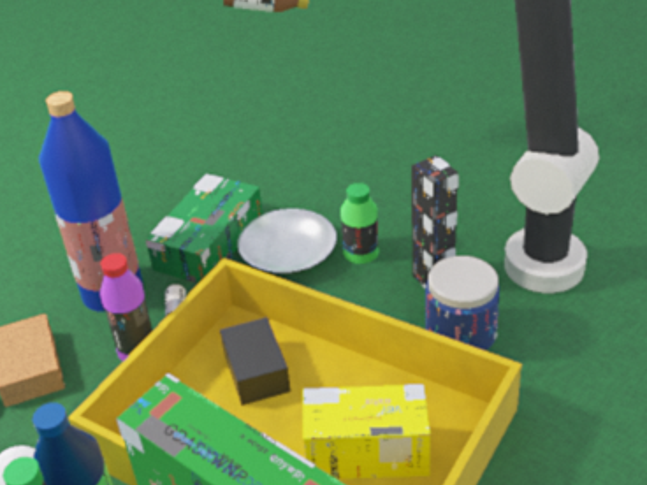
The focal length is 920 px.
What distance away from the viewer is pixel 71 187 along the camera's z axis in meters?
1.100

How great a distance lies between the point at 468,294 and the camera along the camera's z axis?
1.082 m

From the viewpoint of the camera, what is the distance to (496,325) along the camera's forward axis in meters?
1.135

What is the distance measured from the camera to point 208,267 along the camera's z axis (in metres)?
1.252

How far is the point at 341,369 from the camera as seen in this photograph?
112.7cm

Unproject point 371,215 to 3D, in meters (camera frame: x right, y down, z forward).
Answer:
(0.064, -0.037, 1.237)

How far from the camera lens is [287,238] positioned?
132.8 cm

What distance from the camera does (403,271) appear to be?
4.144 ft

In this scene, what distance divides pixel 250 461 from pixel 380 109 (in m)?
1.016

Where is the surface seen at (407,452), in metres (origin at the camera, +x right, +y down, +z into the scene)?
(0.087, 0.220, 0.976)

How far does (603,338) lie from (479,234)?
0.242 m

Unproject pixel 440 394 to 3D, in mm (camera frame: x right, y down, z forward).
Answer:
(136, 178, 1089)

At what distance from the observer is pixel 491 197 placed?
4.519ft

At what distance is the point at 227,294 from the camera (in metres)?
1.209
